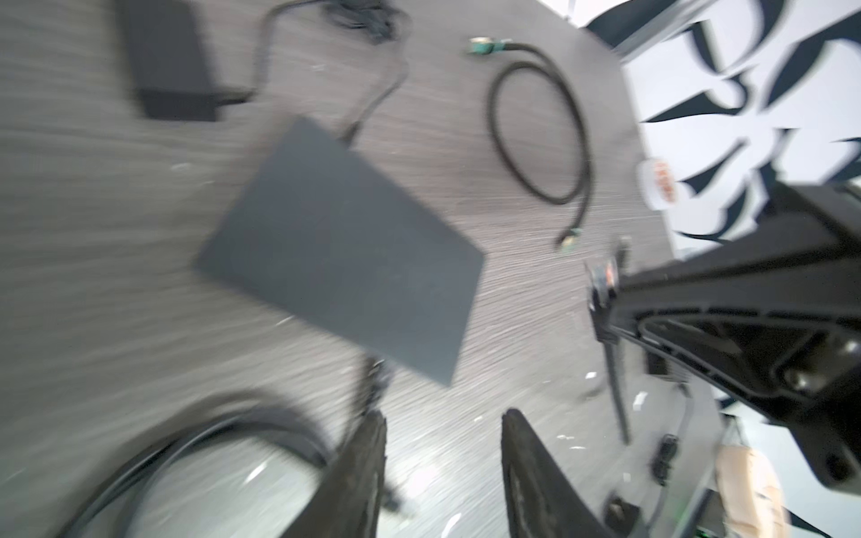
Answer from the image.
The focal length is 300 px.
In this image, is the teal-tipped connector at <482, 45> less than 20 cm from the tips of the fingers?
No.
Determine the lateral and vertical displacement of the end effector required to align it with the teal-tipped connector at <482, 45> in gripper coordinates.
Right: 5.1 cm / up: 13.4 cm.
